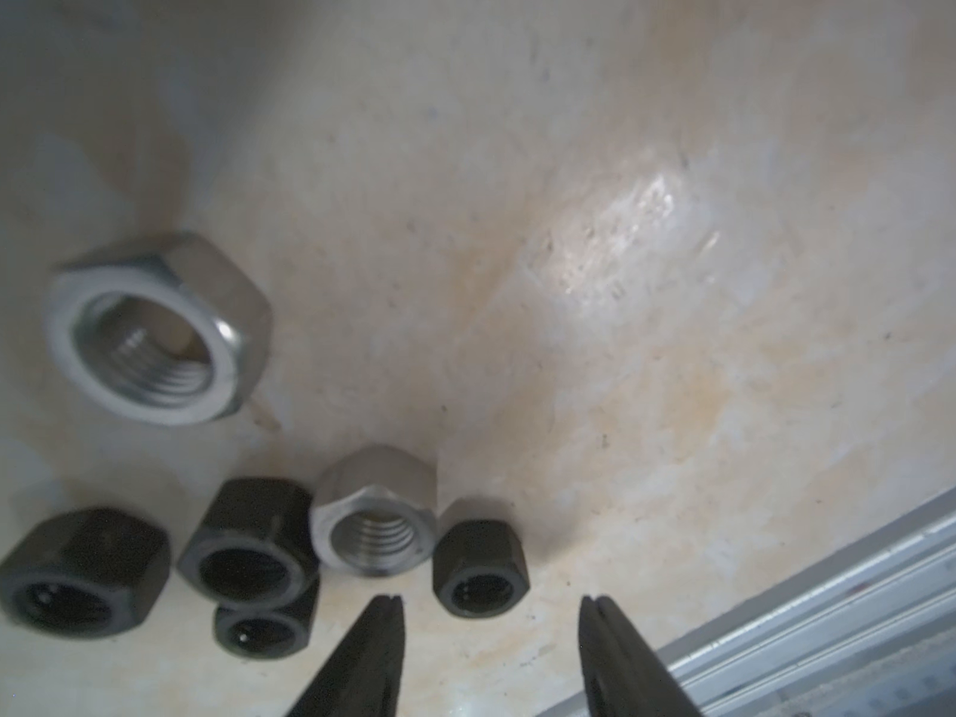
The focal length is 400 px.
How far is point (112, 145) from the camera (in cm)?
5.2
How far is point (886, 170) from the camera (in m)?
0.064
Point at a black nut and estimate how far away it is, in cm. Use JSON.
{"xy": [77, 581], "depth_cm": 7.4}
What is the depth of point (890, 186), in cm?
6.5
